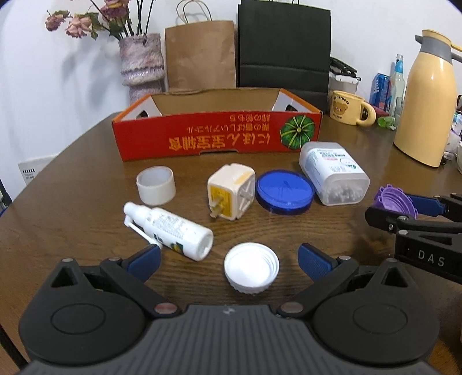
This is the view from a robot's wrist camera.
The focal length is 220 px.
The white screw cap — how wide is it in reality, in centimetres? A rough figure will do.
4 cm

